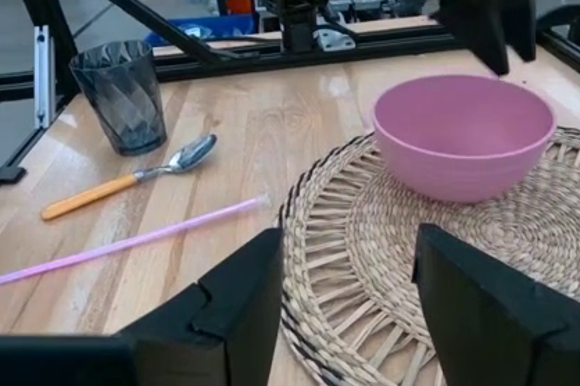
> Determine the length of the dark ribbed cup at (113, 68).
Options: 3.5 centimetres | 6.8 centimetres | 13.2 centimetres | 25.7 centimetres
13.2 centimetres
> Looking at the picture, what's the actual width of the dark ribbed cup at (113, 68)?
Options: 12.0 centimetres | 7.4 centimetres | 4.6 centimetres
7.4 centimetres
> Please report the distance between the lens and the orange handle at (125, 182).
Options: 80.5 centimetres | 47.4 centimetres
47.4 centimetres
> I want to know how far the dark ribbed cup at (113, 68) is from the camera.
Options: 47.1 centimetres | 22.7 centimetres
47.1 centimetres
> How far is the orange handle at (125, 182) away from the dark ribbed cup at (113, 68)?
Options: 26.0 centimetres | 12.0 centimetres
12.0 centimetres
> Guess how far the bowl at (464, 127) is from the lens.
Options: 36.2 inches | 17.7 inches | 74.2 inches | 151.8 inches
17.7 inches
